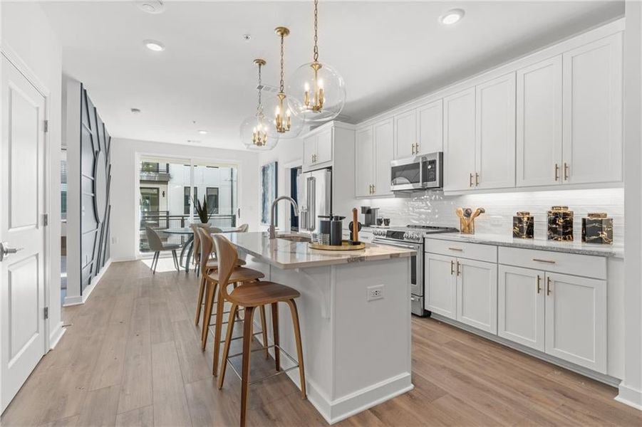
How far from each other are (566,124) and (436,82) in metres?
1.58

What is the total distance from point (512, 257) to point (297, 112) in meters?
2.05

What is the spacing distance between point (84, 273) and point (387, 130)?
14.3ft

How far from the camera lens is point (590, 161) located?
7.65 feet

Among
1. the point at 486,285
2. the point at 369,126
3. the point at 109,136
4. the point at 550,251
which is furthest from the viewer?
the point at 109,136

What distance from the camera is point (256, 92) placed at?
407 cm

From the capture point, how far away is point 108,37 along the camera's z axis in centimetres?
276

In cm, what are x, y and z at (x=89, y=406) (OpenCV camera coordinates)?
(-134, 112, 181)

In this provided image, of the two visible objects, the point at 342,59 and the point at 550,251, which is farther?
the point at 342,59

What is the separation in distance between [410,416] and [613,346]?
4.72 feet

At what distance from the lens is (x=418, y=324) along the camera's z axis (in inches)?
125

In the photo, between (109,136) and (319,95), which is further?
(109,136)

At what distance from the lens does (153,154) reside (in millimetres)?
6941

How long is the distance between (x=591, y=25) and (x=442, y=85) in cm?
145

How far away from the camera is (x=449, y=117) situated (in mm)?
3385

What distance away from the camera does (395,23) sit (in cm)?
254

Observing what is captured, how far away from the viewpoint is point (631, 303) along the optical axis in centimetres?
190

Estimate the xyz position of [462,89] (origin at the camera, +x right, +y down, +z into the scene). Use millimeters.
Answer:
(1460, -1286, 3250)

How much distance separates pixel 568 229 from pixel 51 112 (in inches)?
173

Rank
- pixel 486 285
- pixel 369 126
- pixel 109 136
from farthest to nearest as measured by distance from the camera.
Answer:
pixel 109 136 > pixel 369 126 > pixel 486 285

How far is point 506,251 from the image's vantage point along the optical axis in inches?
102

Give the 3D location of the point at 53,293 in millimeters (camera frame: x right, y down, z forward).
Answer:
(-2306, 692, 2711)

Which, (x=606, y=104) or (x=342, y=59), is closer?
(x=606, y=104)
